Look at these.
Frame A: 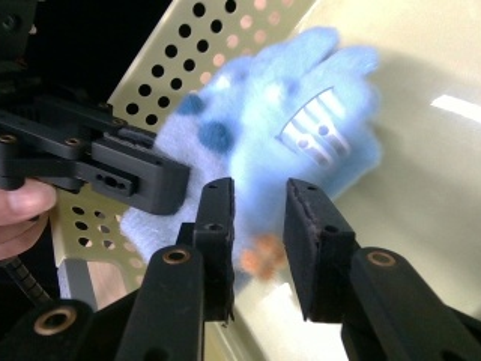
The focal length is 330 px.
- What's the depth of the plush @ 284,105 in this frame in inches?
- Roughly 4.9 in.
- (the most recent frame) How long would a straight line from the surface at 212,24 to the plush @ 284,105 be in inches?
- Roughly 4.7 in.
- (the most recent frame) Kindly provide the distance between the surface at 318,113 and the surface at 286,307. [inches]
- Roughly 4.3 in.
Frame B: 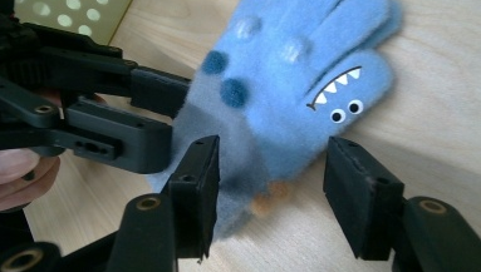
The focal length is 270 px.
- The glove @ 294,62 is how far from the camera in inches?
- Roughly 4.5 in.
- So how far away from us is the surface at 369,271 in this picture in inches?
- Roughly 4.0 in.
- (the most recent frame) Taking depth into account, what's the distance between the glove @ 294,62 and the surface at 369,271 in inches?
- Roughly 3.4 in.
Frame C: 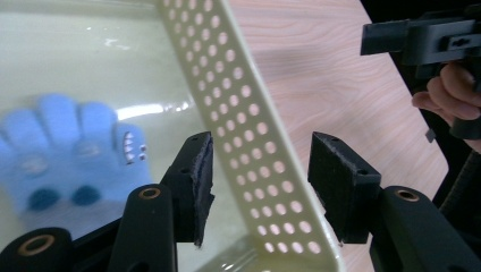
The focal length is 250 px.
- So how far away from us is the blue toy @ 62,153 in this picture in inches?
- Roughly 5.8 in.
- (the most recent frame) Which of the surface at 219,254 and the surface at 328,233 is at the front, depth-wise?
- The surface at 328,233.
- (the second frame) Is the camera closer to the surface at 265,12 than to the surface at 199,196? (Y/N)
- N.
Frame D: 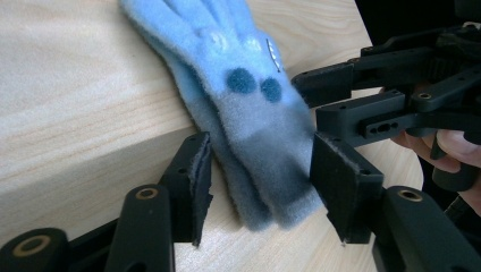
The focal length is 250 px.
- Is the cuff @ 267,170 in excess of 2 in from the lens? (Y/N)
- Y.
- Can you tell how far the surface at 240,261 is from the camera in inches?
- Roughly 4.5 in.
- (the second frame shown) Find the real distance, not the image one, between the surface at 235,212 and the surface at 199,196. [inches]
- Roughly 2.0 in.
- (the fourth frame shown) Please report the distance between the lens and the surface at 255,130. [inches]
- Roughly 4.2 in.
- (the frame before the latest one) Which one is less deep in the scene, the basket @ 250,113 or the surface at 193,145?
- The surface at 193,145.
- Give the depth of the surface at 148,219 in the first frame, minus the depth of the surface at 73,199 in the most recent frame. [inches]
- 2.6 in.
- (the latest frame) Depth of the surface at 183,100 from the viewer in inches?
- Roughly 4.5 in.
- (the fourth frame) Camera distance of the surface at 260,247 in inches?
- Roughly 4.8 in.
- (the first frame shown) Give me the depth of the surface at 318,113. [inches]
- Roughly 4.8 in.
